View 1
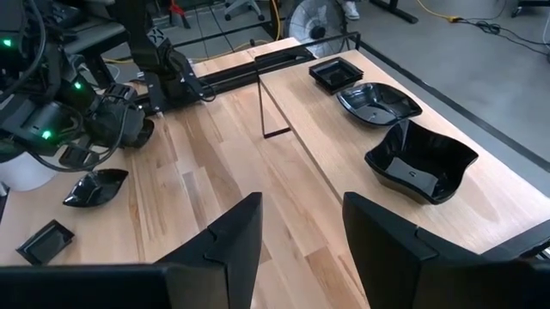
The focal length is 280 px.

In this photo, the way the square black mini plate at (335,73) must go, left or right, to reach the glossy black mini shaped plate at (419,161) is right.
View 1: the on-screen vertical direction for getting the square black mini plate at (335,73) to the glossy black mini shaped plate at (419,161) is down
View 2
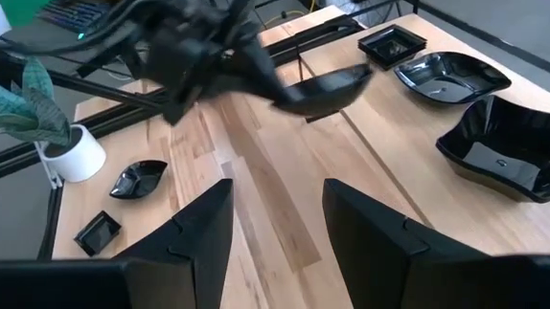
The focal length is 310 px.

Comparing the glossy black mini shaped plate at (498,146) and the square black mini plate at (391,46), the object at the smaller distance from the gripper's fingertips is the glossy black mini shaped plate.
